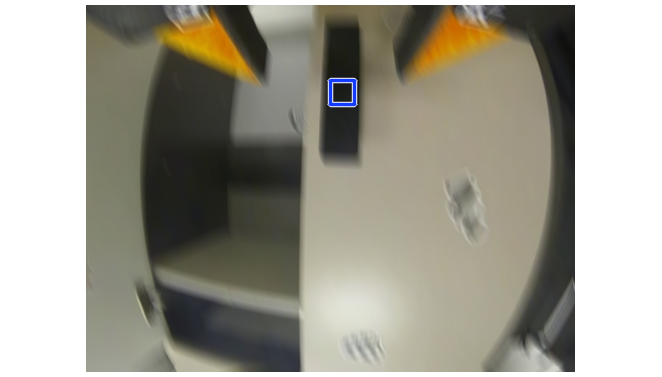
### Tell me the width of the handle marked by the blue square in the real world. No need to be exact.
Around 0.03 meters, I'd say.

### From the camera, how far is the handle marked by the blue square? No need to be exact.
Depth: 0.18 meters.

